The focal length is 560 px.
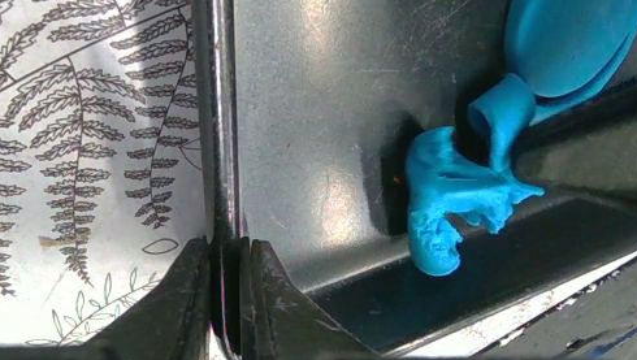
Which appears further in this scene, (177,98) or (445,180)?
(445,180)

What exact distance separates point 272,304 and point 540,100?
5.18 inches

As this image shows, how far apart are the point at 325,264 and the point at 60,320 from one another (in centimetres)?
8.0

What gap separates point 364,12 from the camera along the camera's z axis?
5.53 inches

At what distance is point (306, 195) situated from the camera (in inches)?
6.23

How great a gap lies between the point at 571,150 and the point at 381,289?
0.069 metres

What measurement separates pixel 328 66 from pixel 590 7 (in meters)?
0.088

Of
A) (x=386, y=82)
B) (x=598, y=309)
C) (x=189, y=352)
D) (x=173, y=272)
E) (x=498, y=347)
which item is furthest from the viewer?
(x=598, y=309)

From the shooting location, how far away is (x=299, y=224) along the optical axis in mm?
162

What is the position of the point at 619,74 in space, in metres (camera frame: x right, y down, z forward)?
(0.106, -0.038, 0.215)

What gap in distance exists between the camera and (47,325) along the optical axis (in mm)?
132

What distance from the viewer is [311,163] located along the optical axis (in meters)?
0.154

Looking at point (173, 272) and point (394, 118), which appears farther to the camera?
point (394, 118)

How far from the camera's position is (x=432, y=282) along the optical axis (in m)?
0.193

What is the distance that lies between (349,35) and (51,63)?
71mm

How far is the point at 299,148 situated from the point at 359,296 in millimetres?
58

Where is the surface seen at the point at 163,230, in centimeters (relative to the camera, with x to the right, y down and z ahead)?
(-4.0, 1.3, 13.9)

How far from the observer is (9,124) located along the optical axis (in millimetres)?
106

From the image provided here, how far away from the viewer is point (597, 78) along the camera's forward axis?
199 millimetres

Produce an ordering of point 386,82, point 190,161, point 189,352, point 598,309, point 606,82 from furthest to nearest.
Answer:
point 598,309 > point 606,82 > point 386,82 > point 190,161 > point 189,352

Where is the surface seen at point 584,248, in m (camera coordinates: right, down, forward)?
(0.099, 0.026, 0.225)

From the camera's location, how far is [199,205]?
0.141m

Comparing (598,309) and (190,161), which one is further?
(598,309)
